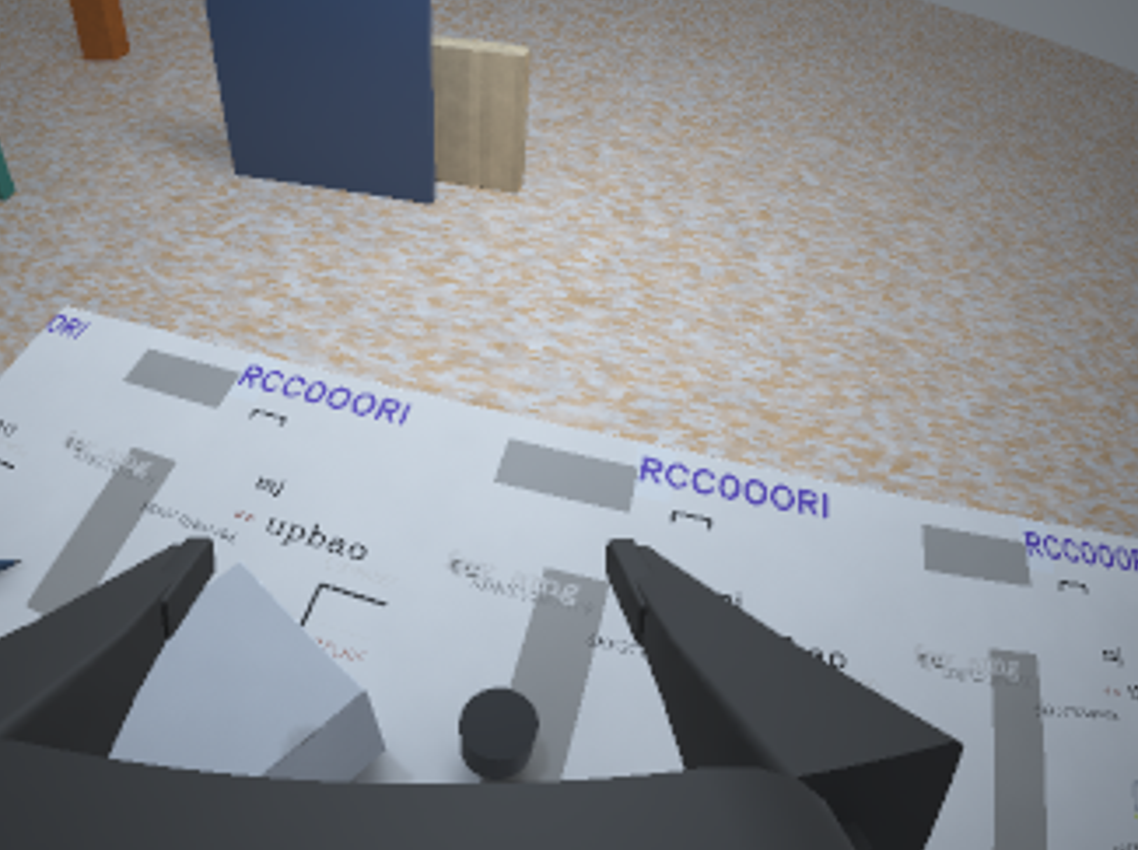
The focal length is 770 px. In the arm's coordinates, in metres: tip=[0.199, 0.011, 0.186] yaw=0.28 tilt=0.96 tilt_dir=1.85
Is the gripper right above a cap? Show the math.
Cap: at (498, 732)
Where the gripper would land if lowered straight down: (432, 749)
Error right in the image ≈ 0.024 m
Error up in the image ≈ -0.003 m
Image right, in the arm's axes = (cos(yaw), sin(yaw)) = (cos(0.28), sin(0.28)) = (0.961, 0.276)
Image up, in the arm's axes = (-sin(yaw), cos(yaw)) = (-0.276, 0.961)
Move = error right * image right + error up * image up = 0.024 * (0.961, 0.276) + (-0.003) * (-0.276, 0.961) = (0.024, 0.004) m
Goal = tip + move = (0.199, 0.011) + (0.024, 0.004) = (0.223, 0.015) m
Length of the move = sqrt(0.024^2 + 0.004^2) = 0.024 m
Lined up (within 0.02 m)? 0.024 >= 0.02, so no
